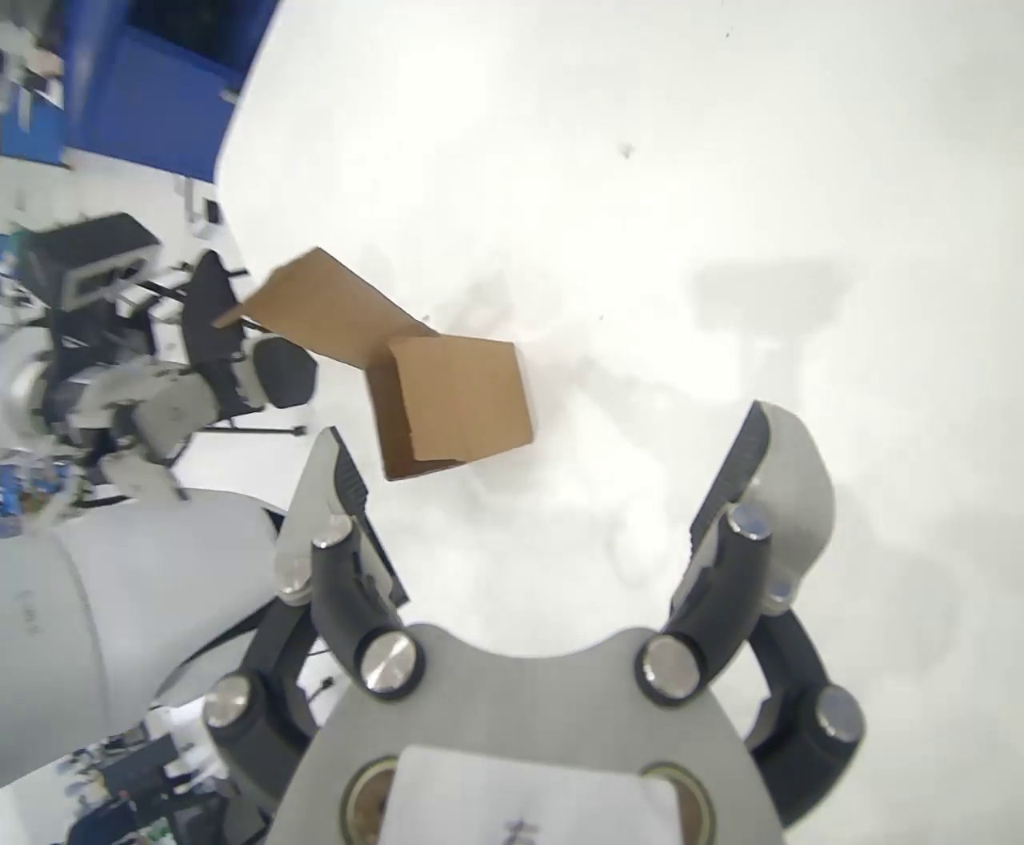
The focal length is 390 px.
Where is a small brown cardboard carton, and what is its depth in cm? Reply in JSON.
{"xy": [450, 400], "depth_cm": 22.8}
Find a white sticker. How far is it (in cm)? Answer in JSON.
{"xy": [446, 796], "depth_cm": 4.1}
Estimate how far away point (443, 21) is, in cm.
30.2
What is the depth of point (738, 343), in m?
0.215
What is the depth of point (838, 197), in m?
0.185
